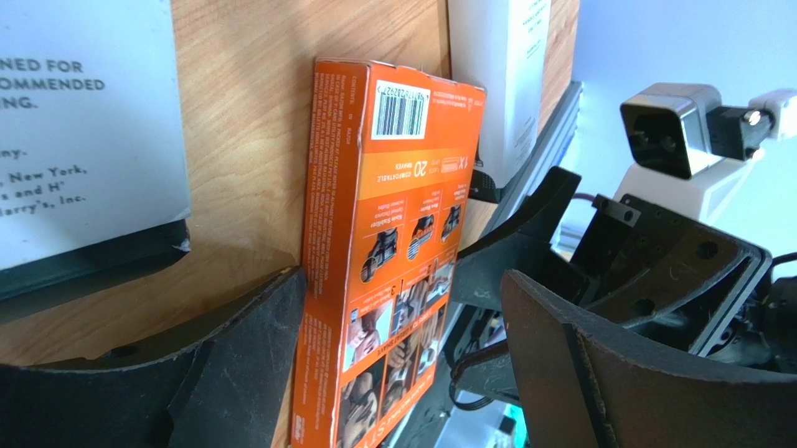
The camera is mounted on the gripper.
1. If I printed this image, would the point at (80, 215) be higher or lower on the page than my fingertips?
Higher
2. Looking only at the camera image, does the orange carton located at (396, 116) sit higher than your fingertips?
Yes
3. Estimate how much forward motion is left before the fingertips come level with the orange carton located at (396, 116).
3.6 cm
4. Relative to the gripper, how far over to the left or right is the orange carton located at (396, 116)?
Left 0.2 cm
